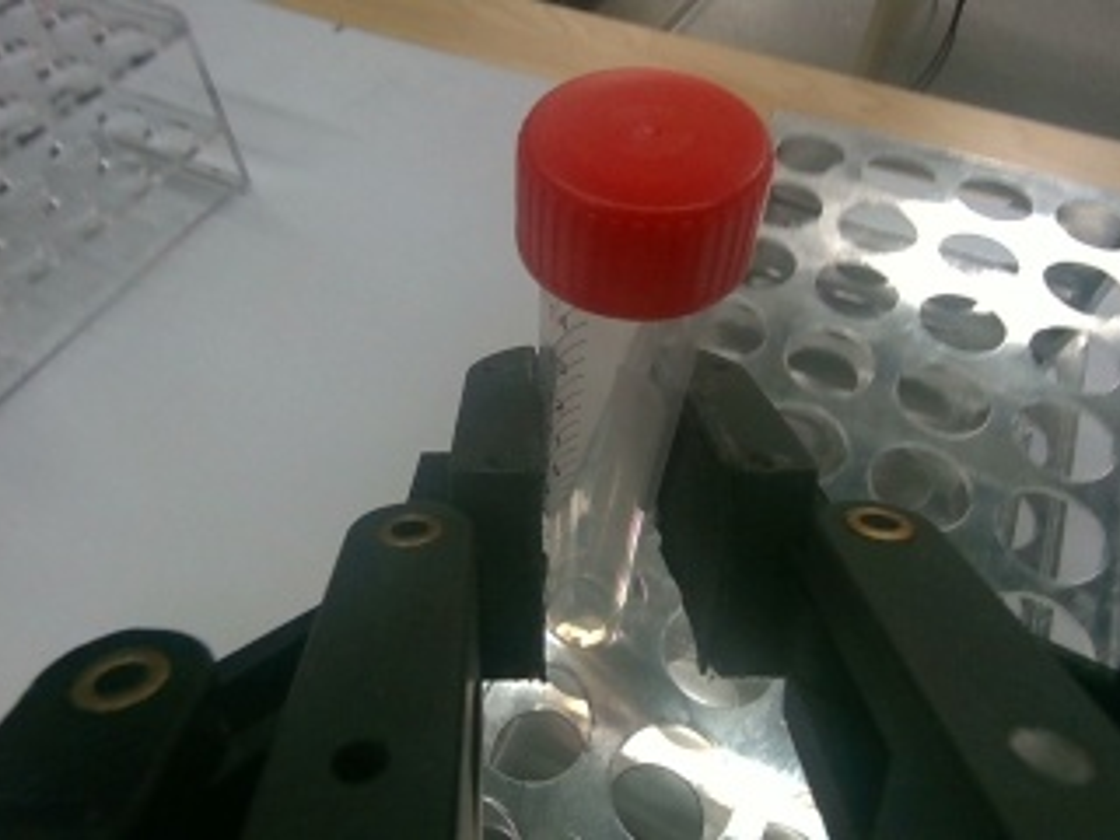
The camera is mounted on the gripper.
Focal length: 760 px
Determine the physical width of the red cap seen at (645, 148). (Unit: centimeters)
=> 1.9 centimeters
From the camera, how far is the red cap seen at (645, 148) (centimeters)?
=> 5.9 centimeters
